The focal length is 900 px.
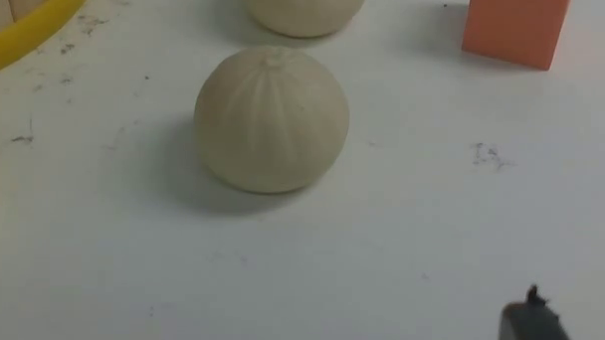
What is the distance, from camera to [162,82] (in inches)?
13.16

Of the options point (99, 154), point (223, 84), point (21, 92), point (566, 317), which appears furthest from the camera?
point (21, 92)

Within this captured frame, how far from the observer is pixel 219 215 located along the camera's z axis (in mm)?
286

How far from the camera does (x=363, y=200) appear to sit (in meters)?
0.291

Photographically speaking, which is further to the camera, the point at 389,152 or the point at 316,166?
the point at 389,152

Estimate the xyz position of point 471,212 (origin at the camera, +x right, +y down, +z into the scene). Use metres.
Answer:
(0.053, 0.013, 0.287)

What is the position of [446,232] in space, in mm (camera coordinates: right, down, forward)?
(45, 19, 282)

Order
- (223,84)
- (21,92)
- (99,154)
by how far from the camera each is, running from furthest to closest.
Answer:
(21,92)
(99,154)
(223,84)

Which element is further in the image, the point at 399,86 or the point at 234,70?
the point at 399,86

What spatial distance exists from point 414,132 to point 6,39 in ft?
0.509

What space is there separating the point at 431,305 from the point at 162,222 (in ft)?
0.285

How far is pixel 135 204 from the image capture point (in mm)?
289

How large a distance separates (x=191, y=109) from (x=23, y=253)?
8.2cm

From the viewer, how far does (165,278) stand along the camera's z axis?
0.267m

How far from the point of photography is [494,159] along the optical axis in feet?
1.002

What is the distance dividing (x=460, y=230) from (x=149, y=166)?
104 mm

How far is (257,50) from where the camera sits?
0.943 ft

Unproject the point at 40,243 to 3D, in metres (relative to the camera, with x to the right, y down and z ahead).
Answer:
(-0.081, 0.023, 0.276)

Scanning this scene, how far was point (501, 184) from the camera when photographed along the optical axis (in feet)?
0.973

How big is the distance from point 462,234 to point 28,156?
146 mm

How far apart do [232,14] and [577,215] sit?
0.160 m

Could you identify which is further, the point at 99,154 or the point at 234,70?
the point at 99,154

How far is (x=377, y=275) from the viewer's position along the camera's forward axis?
26.9 centimetres
